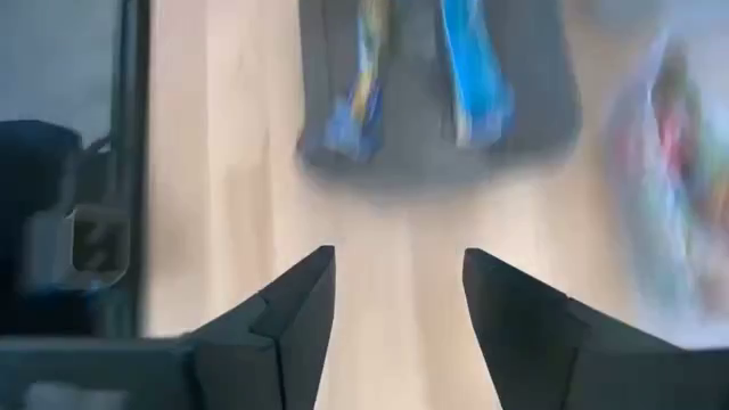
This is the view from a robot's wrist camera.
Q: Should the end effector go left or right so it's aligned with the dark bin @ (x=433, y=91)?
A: Right, that's it.
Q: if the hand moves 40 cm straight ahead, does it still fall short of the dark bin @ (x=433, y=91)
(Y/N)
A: N.
